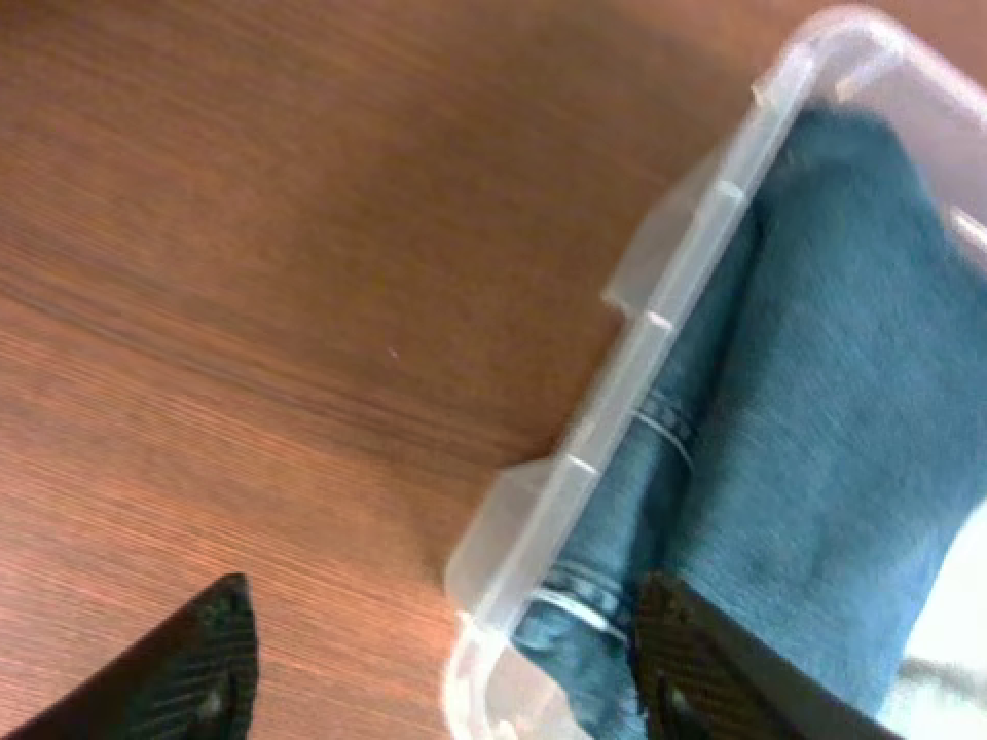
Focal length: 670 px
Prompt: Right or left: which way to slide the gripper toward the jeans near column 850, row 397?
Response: I'm going with right.

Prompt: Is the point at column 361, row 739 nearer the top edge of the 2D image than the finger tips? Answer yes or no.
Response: No.

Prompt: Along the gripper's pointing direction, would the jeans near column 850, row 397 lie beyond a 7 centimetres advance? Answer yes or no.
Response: yes

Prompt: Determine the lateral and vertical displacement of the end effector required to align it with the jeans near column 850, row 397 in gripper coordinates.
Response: It's 14.7 centimetres right and 4.4 centimetres down in the gripper's frame.

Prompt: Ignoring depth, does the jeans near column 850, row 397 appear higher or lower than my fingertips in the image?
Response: The jeans near column 850, row 397 is higher in the image.

